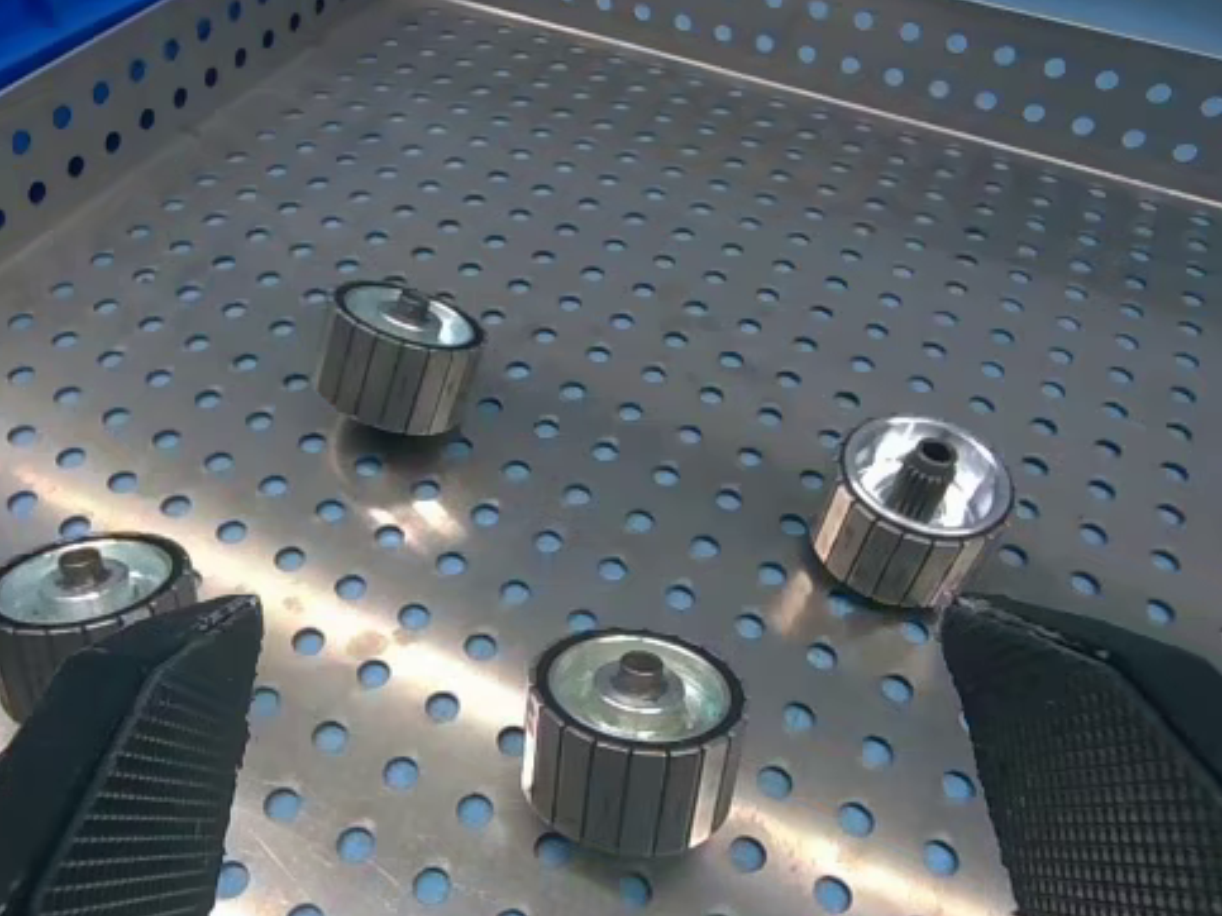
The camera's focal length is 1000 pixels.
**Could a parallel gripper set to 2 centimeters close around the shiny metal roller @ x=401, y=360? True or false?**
false

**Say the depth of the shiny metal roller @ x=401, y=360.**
approximately 228 millimeters

